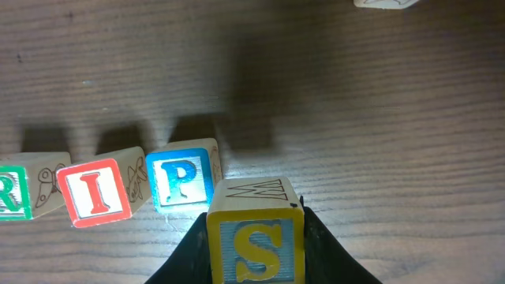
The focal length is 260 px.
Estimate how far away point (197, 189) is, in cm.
11.9
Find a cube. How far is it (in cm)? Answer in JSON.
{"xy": [30, 193], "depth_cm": 12.1}
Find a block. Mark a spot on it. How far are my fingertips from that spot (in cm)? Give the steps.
Where the fingertips would meet: pixel (249, 234), depth ≈ 9.5 cm
Block: pixel (255, 215), depth ≈ 7.7 cm
Ahead = object depth - fingertip depth = 7.7 - 9.5 = -1.8 cm
Right of the fingertips ≈ 0.2 cm
Down from the fingertips ≈ -1.2 cm
Total distance = √(ahead² + right² + down²) = √((-1.8)² + 0.2² + (-1.2)²) = 2.2 cm
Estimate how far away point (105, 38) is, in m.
0.138
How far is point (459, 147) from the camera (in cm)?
14.5
